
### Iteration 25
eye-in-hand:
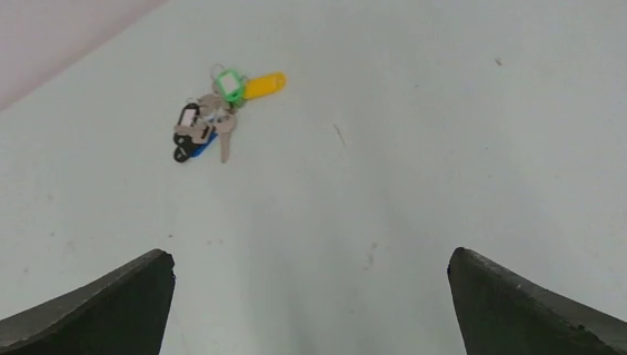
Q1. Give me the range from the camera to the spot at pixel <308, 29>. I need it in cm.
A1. 48.5 cm


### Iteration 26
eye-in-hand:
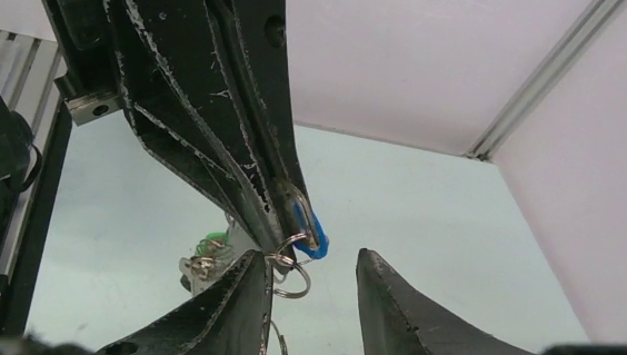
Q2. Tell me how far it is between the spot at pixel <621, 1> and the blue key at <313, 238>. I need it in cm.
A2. 77.2 cm

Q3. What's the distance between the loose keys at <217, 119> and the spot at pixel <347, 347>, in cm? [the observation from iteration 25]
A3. 25.7 cm


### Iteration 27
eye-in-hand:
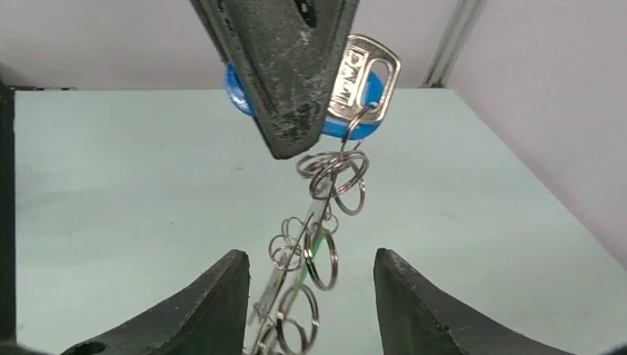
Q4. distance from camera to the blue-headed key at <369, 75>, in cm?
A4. 14.2 cm


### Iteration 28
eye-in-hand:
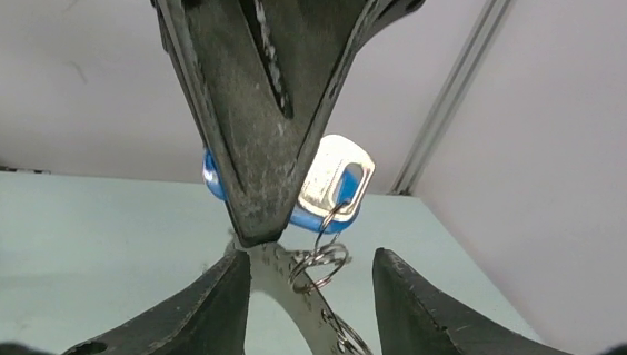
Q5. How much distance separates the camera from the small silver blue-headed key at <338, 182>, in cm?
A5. 14.3 cm

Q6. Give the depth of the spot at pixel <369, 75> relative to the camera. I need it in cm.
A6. 81.5 cm

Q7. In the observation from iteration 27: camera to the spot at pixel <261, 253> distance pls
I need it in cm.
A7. 50.0 cm

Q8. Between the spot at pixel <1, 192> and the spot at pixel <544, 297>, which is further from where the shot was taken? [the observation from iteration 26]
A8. the spot at pixel <544, 297>


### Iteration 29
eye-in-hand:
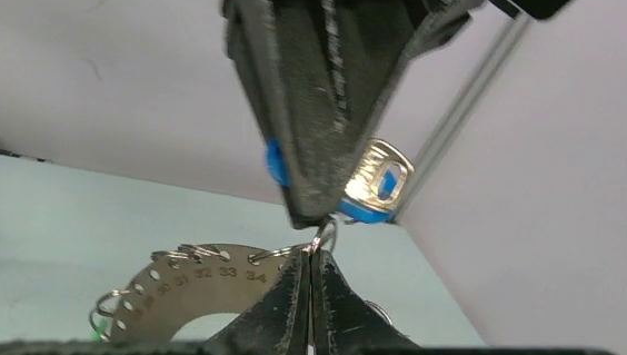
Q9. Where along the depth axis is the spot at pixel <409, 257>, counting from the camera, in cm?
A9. 86.8 cm

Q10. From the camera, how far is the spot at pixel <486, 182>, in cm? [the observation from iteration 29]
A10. 82.6 cm

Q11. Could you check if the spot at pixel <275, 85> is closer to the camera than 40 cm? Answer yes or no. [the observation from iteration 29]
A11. yes

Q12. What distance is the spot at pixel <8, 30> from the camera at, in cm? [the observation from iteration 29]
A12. 59.8 cm

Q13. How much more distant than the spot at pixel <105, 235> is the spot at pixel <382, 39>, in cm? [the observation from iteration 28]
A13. 22.0 cm

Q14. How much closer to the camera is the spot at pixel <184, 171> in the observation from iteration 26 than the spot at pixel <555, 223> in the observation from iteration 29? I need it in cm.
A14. 52.5 cm

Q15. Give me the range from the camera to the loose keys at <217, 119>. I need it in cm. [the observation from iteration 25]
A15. 47.6 cm

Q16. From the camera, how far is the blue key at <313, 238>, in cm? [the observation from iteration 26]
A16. 16.4 cm

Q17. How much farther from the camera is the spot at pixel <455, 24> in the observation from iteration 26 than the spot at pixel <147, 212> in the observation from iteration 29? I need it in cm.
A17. 9.8 cm

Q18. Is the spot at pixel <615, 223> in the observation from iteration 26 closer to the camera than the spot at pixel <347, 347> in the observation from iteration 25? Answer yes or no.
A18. no

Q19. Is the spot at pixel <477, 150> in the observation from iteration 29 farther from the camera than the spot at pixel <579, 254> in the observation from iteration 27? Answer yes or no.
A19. yes

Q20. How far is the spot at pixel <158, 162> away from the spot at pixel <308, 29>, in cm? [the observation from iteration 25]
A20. 20.3 cm

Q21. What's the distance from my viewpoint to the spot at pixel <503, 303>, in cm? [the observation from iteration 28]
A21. 72.7 cm

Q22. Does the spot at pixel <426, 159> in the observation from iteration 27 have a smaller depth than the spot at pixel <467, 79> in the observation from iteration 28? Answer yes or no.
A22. yes

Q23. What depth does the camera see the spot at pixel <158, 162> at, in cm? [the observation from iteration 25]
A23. 49.3 cm

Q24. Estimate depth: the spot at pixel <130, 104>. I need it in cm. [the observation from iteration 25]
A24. 55.2 cm

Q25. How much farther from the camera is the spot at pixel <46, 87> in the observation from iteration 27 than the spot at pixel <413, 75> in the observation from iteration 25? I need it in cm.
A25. 26.4 cm

